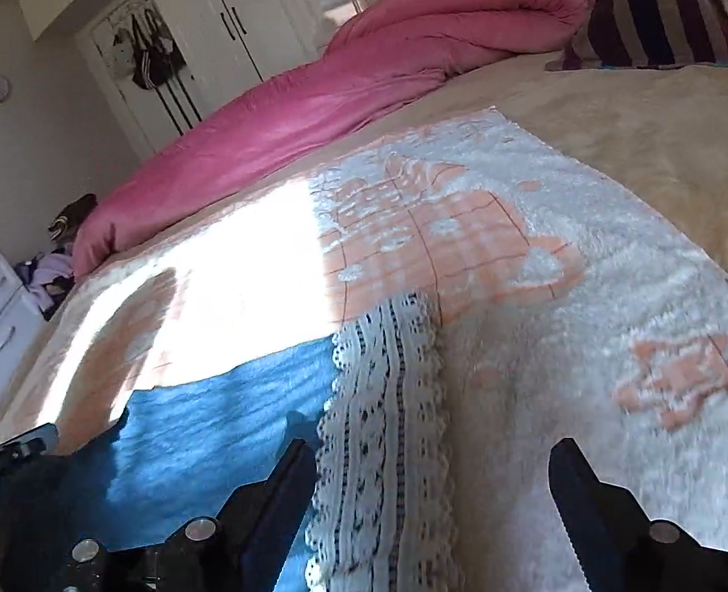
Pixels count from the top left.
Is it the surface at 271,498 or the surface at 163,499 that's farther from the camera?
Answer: the surface at 163,499
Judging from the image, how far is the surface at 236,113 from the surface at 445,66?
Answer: 604 millimeters
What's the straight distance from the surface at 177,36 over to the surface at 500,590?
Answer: 3058 millimeters
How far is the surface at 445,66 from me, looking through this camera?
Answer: 963 millimeters
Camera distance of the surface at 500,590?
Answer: 123 millimeters
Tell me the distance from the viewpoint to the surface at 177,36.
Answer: 2203 millimeters
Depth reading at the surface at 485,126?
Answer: 542 millimeters
